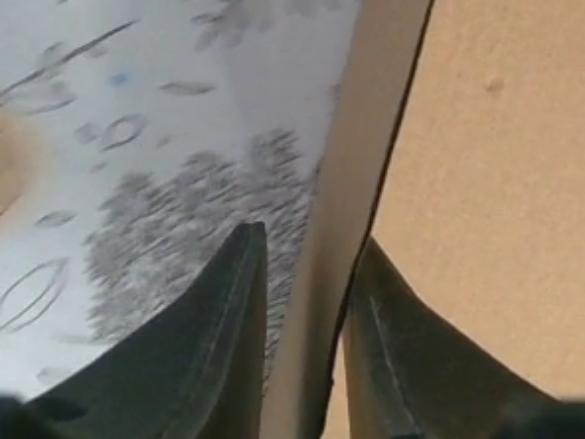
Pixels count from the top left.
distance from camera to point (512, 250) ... 0.177 meters
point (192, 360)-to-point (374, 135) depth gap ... 0.075 meters
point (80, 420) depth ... 0.070 meters
